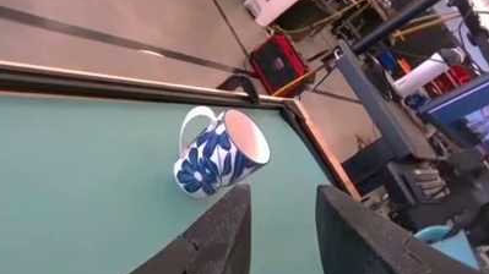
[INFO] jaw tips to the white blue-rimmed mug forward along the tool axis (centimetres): 33.3
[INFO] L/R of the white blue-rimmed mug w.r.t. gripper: left
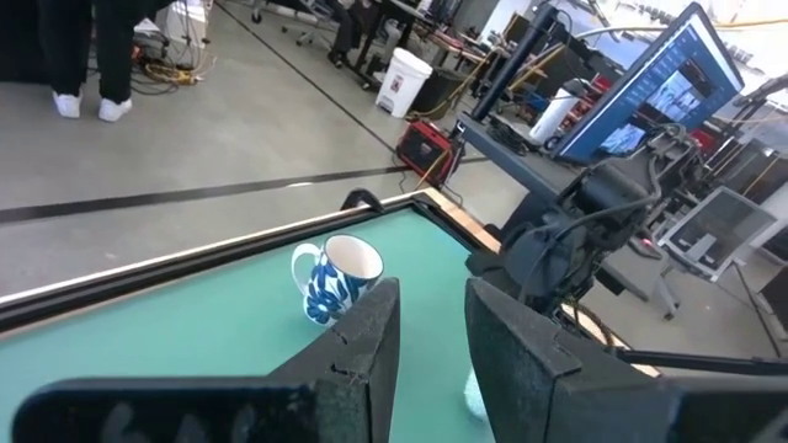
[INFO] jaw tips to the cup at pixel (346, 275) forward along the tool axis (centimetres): 33.8
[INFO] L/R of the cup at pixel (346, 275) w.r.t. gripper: left
